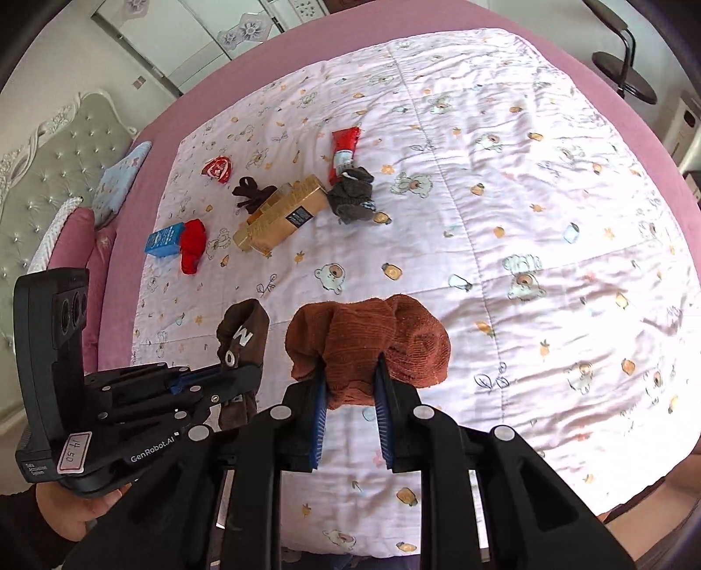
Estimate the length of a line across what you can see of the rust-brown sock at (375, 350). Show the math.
Real span: about 8.2 cm
Edge pixels: (290, 360), (450, 343)
Span in the image = sqrt((450 - 290)^2 + (360 - 343)^2) = 161 px
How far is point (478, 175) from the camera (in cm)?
28.7
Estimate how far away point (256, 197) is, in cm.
39.9
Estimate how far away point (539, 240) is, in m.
0.238
